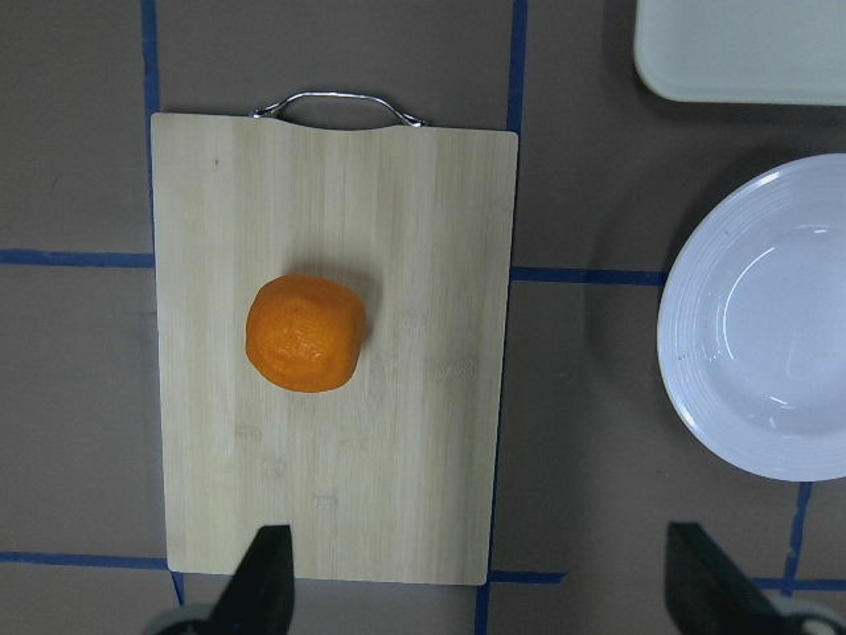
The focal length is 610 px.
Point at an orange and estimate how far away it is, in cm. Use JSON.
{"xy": [307, 320], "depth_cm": 36.2}
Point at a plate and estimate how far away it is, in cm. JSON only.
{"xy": [754, 300], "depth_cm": 42.6}
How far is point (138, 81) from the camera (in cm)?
40.2
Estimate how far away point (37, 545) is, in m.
0.472
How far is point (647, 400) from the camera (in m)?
0.448
